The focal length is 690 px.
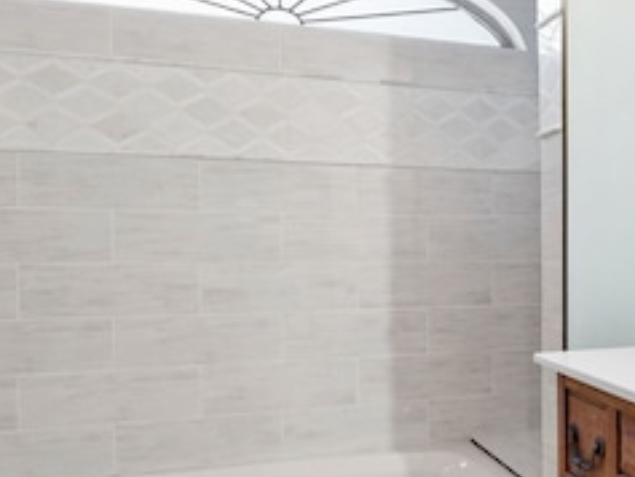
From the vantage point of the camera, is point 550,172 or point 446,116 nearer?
point 550,172

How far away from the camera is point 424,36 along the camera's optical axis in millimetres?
2556

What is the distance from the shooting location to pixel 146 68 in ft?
7.84

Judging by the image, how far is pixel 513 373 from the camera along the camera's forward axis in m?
2.44

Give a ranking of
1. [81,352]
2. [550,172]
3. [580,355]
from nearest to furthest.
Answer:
1. [580,355]
2. [550,172]
3. [81,352]

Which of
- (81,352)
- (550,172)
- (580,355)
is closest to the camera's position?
(580,355)

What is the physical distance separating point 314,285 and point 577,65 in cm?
117

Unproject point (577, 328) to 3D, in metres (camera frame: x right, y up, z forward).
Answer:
(0.64, -0.22, 1.59)

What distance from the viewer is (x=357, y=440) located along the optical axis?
239 cm

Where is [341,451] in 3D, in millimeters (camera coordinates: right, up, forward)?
(106, -721, 2379)

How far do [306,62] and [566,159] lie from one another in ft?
3.58

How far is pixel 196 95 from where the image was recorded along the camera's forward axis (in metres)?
2.39

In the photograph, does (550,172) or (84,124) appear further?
(84,124)

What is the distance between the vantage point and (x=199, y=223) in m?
2.39

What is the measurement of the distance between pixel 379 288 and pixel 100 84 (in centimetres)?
105

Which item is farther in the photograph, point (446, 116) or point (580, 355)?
point (446, 116)

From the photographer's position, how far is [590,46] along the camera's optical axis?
63.2 inches

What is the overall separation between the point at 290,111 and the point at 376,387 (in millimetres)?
972

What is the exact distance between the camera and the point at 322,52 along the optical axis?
95.2 inches

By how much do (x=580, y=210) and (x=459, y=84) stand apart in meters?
1.00

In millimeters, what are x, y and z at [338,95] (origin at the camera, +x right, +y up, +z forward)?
(103, 481, 2421)

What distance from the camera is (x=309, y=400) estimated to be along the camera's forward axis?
2.39 metres

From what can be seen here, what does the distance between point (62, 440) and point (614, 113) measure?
1.86 meters
